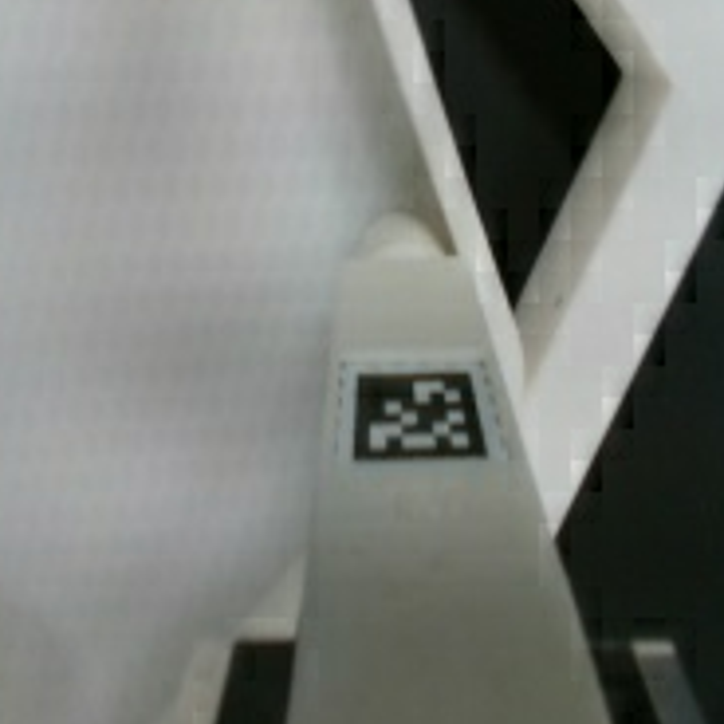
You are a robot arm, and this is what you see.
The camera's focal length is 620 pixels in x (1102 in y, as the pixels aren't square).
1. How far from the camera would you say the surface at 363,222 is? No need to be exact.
7 inches
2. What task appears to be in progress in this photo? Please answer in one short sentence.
A gripper appears to be handling or positioned against a white object, though the exact task is unclear.
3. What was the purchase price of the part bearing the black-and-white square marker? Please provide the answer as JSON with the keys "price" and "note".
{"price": null, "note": "The price cannot be determined from the photo."}
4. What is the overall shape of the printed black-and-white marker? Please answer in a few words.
Roughly square, seen at an angle.
